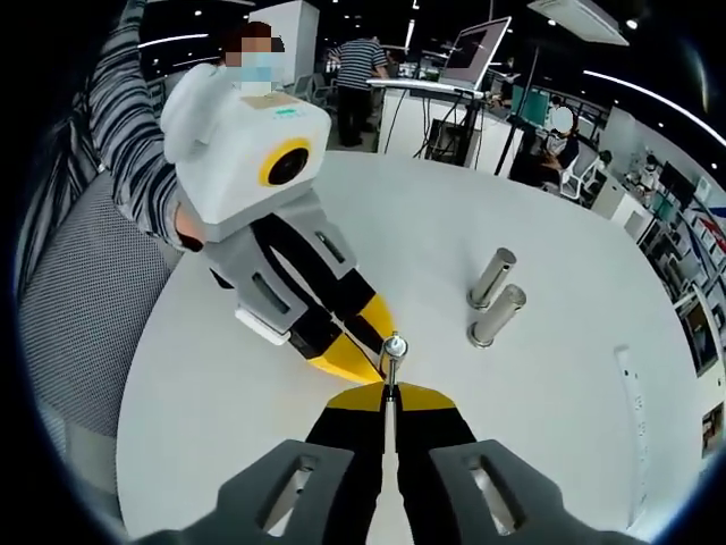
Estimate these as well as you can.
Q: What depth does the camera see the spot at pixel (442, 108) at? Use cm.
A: 151.0
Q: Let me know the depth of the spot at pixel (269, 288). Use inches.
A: 4.5
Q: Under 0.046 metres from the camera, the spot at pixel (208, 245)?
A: No
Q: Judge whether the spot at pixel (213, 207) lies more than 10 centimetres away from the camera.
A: No
